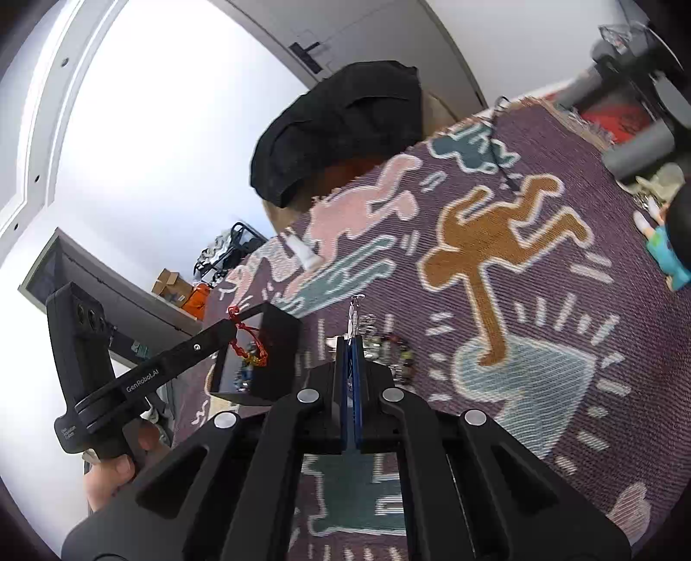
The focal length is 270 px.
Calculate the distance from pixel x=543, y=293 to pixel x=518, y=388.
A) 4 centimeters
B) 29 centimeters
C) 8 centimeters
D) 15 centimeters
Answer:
C)
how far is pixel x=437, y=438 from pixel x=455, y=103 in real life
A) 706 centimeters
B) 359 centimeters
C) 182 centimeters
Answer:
C)
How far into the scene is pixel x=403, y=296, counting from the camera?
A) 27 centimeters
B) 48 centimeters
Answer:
A)
